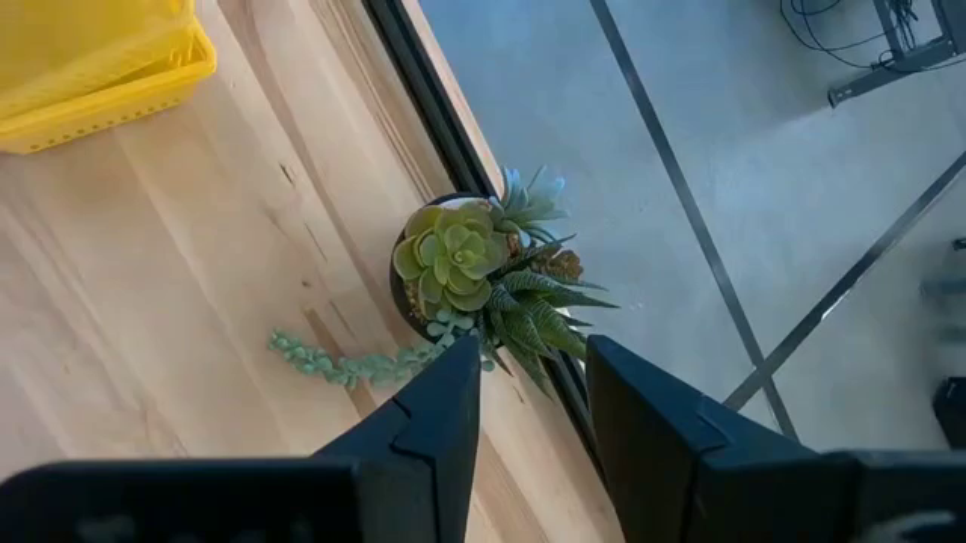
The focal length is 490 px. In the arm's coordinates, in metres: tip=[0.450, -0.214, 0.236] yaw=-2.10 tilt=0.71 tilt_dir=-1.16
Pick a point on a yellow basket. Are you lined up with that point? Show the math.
Yellow basket: at (153, 89)
Going straight down, the gripper lands at: (339, 365)
Offset right in the picture ~ -0.113 m
Offset up in the picture ~ 0.142 m
Picture right, in the arm's axes = (cos(yaw), sin(yaw)) = (cos(-2.10), sin(-2.10)) = (-0.505, -0.863)
Picture up, in the arm's axes = (-sin(yaw), cos(yaw)) = (0.863, -0.505)
Move = offset right * picture right + offset up * picture up = -0.113 * (-0.505, -0.863) + 0.142 * (0.863, -0.505) = (0.180, 0.026) m
Goal = tip + move = (0.450, -0.214) + (0.180, 0.026) = (0.630, -0.188) m
Length of the move = sqrt(0.180**2 + 0.026**2) = 0.182 m
Lined up (within 0.02 m)? 0.182 >= 0.02, so no
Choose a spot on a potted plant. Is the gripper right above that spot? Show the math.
Potted plant: at (485, 273)
Going straight down, the gripper lands at: (339, 365)
Offset right in the picture ~ 0.068 m
Offset up in the picture ~ 0.054 m
Picture right, in the arm's axes = (cos(yaw), sin(yaw)) = (cos(-2.10), sin(-2.10)) = (-0.505, -0.863)
Picture up, in the arm's axes = (-sin(yaw), cos(yaw)) = (0.863, -0.505)
Move = offset right * picture right + offset up * picture up = 0.068 * (-0.505, -0.863) + 0.054 * (0.863, -0.505) = (0.012, -0.086) m
Goal = tip + move = (0.450, -0.214) + (0.012, -0.086) = (0.462, -0.300) m
Length of the move = sqrt(0.012**2 + (-0.086)**2) = 0.087 m
Lined up (within 0.02 m)? 0.087 >= 0.02, so no
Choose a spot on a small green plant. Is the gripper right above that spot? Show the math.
Small green plant: at (524, 208)
Going straight down, the gripper lands at: (339, 365)
Offset right in the picture ~ 0.090 m
Offset up in the picture ~ 0.094 m
Picture right, in the arm's axes = (cos(yaw), sin(yaw)) = (cos(-2.10), sin(-2.10)) = (-0.505, -0.863)
Picture up, in the arm's axes = (-sin(yaw), cos(yaw)) = (0.863, -0.505)
Move = offset right * picture right + offset up * picture up = 0.090 * (-0.505, -0.863) + 0.094 * (0.863, -0.505) = (0.036, -0.125) m
Goal = tip + move = (0.450, -0.214) + (0.036, -0.125) = (0.486, -0.339) m
Length of the move = sqrt(0.036**2 + (-0.125)**2) = 0.130 m
Lined up (within 0.02 m)? 0.130 >= 0.02, so no
